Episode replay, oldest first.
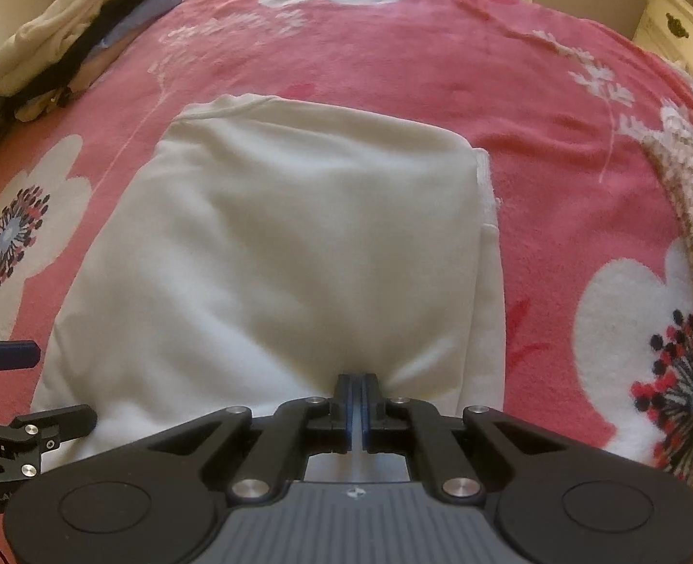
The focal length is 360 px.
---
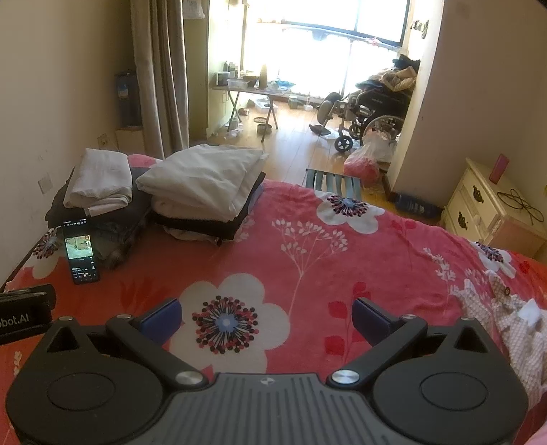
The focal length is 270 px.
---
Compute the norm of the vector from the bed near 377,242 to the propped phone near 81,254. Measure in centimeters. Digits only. 77
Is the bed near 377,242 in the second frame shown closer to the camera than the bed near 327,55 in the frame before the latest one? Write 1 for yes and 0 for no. 0
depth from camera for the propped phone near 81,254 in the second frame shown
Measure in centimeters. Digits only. 50
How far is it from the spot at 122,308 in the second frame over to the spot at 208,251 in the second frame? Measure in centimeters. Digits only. 25
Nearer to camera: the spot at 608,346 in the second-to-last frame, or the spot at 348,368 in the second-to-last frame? spot at 348,368 in the second-to-last frame
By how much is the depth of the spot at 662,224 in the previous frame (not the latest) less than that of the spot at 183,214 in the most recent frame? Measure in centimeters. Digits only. 43
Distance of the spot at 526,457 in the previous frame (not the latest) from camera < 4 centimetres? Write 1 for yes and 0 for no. 0
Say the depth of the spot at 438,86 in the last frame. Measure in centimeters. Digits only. 117
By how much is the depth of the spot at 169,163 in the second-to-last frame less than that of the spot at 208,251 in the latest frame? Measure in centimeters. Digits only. 46
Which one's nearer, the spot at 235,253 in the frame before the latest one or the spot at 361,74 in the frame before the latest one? spot at 235,253 in the frame before the latest one
